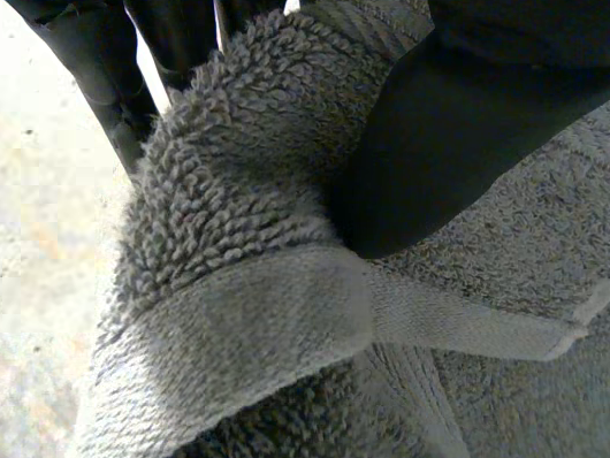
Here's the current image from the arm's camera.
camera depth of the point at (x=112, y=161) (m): 0.701
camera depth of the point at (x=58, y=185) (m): 0.684
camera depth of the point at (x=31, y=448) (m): 0.611
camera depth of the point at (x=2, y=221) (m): 0.665
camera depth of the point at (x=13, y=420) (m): 0.615
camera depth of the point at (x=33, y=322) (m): 0.643
